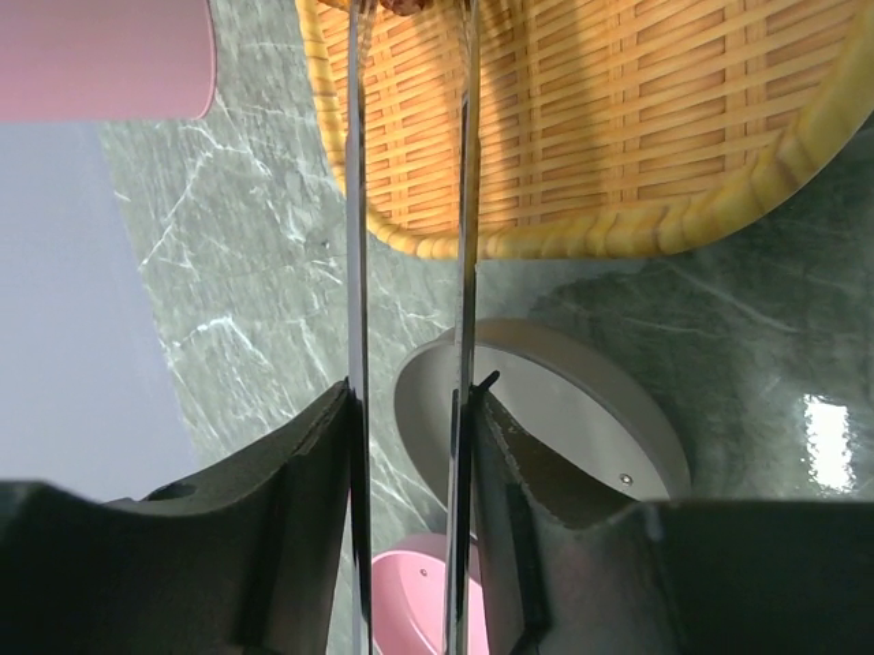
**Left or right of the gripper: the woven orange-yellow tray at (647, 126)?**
right

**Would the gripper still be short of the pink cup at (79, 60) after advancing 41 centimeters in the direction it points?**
no

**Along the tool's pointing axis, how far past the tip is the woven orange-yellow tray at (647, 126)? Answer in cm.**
4.8 centimeters

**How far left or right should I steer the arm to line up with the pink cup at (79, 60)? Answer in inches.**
left by 7.7 inches

